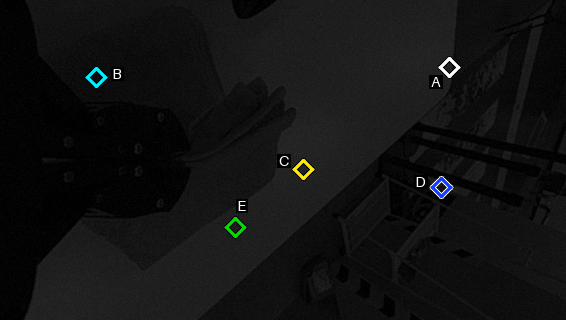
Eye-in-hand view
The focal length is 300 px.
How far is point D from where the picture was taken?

114 inches

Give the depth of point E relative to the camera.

17 inches

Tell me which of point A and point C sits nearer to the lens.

point C

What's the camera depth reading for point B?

10 inches

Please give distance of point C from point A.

20 inches

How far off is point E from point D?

117 inches

